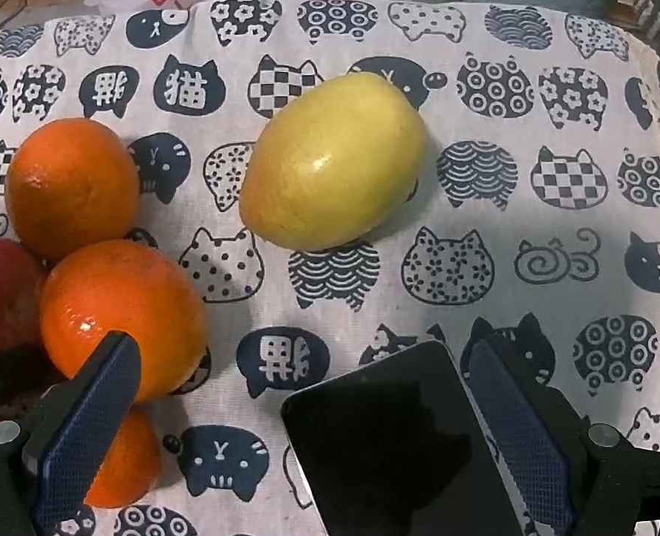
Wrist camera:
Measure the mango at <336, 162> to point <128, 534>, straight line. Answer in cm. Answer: 18.4 centimetres.
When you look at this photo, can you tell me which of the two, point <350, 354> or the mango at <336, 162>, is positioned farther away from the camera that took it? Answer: Point <350, 354>.
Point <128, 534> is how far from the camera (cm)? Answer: 16.8 centimetres.
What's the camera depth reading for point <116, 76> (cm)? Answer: 21.6 centimetres.
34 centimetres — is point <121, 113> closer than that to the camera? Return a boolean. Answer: True
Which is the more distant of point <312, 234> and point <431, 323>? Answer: Point <431, 323>.
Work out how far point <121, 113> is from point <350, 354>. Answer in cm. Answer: 16.9 centimetres.
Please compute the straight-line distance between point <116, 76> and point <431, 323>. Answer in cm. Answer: 20.8 centimetres.
